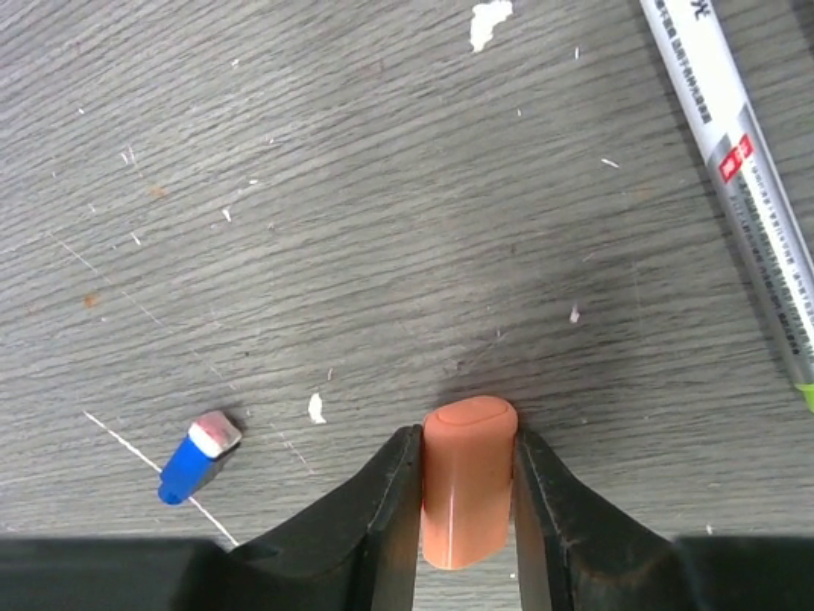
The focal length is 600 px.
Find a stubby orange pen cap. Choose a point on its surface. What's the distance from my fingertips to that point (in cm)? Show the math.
Where the fingertips would meet: pixel (469, 443), depth: about 14.9 cm
Stubby orange pen cap: pixel (466, 436), depth: about 13.1 cm
Ahead = object depth - fingertip depth = 13.1 - 14.9 = -1.8 cm
Right of the fingertips: about 0.0 cm
Down from the fingertips: about -0.3 cm
Straight-line distance = sqrt(ahead^2 + right^2 + down^2) = sqrt((-1.8)^2 + 0.0^2 + (-0.3)^2) = 1.8 cm
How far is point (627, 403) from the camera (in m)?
0.137
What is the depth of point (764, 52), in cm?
10.5
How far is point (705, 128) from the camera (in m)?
0.105
